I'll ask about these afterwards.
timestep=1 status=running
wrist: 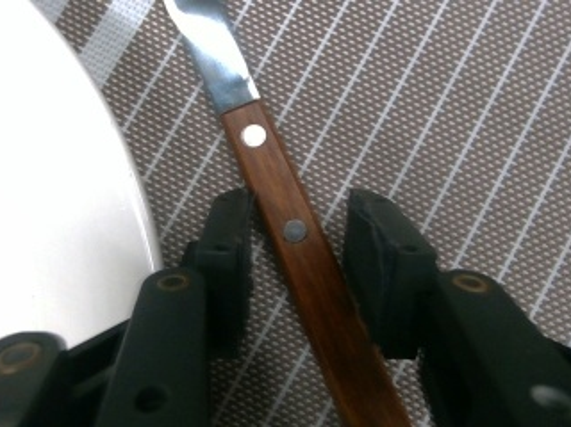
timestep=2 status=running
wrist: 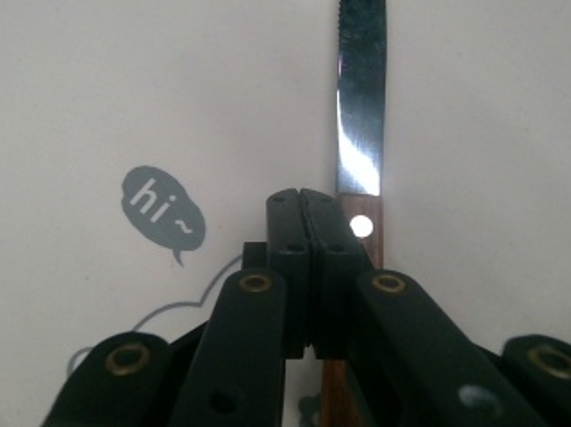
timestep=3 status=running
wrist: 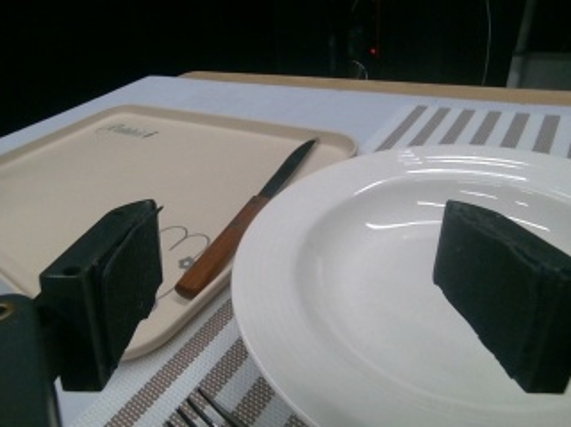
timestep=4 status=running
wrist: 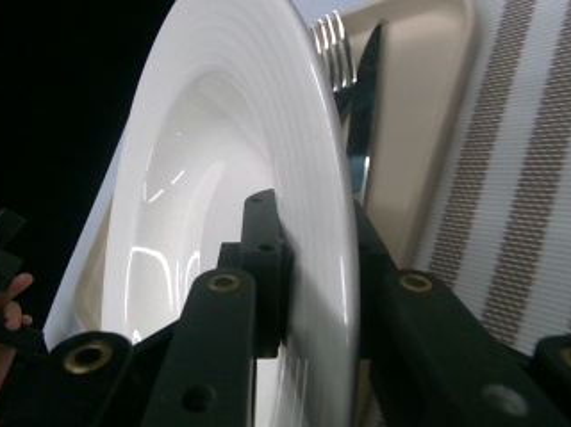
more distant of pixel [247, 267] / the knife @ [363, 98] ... the knife @ [363, 98]
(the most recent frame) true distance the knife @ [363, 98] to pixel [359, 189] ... 4.8 centimeters
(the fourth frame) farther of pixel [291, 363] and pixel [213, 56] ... pixel [213, 56]
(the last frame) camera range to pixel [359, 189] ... 17.4 centimeters
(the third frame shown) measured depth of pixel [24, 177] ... 39.9 centimeters
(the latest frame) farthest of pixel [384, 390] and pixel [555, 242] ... pixel [555, 242]
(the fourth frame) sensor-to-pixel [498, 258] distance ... 13.0 centimeters
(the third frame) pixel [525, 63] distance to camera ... 144.6 centimeters
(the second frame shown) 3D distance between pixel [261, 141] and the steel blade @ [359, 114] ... 3.1 centimeters
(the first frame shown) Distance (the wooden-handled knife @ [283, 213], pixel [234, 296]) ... 2.9 centimeters
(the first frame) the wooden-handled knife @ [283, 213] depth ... 9.3 centimeters
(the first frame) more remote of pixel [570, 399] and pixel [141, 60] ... pixel [141, 60]
